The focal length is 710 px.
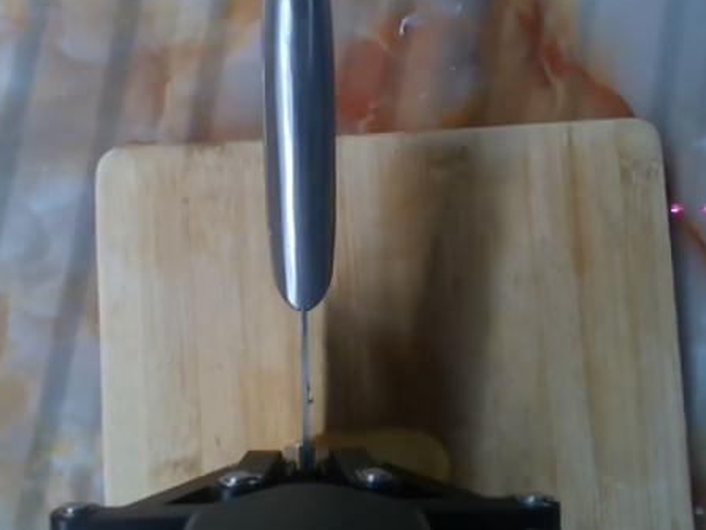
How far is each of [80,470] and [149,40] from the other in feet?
0.61

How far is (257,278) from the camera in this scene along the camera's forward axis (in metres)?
0.29

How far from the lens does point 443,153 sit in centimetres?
29.7

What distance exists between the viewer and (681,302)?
317 mm

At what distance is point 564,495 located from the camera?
0.29 meters

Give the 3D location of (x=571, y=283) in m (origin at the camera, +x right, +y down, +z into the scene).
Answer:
(0.089, 0.007, 0.297)

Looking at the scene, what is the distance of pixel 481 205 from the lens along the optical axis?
11.66 inches

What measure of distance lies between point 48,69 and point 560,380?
25.3cm

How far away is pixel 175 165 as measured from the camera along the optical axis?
0.29 m

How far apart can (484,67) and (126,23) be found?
0.16 m

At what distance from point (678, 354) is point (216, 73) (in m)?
0.23

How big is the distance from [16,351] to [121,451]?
66mm

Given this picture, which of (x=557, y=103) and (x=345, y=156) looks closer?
(x=345, y=156)

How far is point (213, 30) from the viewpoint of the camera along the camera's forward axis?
0.31 metres

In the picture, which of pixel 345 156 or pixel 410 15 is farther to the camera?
pixel 410 15

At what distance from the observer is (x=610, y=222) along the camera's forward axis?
0.980 feet

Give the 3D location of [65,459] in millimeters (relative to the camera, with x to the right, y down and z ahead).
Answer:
(-120, 81, 297)

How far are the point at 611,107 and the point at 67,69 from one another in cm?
23.8

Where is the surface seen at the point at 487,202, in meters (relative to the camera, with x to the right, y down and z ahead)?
(0.055, -0.026, 0.296)

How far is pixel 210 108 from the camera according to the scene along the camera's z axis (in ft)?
1.01
